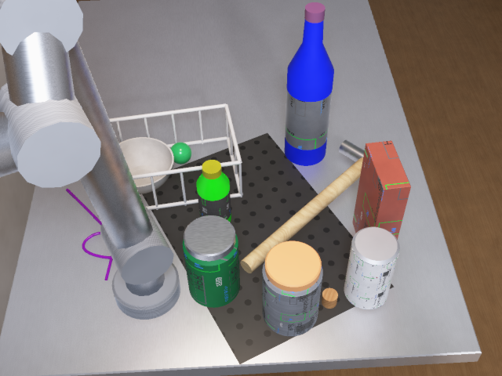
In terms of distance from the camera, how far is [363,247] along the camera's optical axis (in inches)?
34.59

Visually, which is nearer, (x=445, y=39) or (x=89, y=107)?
(x=89, y=107)

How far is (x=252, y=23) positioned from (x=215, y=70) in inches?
7.56

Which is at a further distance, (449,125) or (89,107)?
(449,125)

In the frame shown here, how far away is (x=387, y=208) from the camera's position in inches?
35.39

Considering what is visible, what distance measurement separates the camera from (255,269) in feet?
3.291

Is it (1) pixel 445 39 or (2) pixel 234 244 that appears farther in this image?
(1) pixel 445 39

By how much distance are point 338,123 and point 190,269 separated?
48.0 cm

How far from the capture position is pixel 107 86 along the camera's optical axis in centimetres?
131.3

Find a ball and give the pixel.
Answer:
(181, 153)

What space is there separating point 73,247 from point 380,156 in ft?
1.673

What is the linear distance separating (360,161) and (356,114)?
6.14 inches

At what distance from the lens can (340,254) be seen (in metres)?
1.020

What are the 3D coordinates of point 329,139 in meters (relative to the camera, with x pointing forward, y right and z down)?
(1.199, 0.146, -0.090)

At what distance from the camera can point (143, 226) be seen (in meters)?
0.833

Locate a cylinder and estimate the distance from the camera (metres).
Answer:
[329,298], 0.943 metres

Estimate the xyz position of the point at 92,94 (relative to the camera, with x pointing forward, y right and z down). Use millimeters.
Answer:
(657, -163, -96)

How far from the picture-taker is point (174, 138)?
117.2cm

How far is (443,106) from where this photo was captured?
261.4 centimetres
